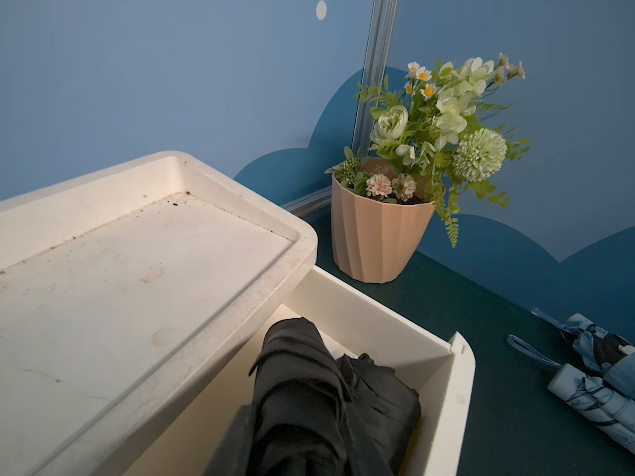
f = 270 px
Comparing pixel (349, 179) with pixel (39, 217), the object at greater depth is pixel (349, 179).
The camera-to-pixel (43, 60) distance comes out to 26.7 centimetres.
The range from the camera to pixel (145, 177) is 24.5 centimetres.
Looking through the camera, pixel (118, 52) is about 30.5 centimetres away.
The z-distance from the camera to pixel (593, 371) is 40.2 centimetres.
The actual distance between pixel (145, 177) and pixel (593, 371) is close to 62.3 centimetres.
